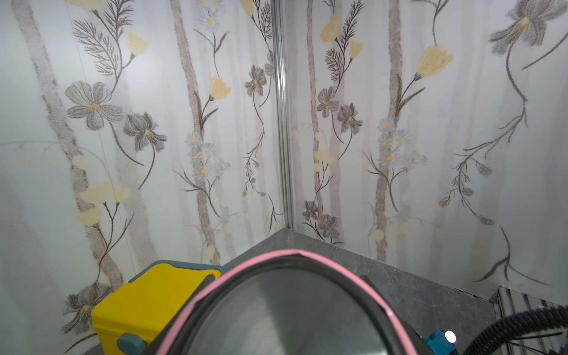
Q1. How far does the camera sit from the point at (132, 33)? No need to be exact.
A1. 487 millimetres

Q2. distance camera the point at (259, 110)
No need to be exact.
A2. 796 millimetres

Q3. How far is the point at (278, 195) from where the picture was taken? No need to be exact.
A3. 924 millimetres

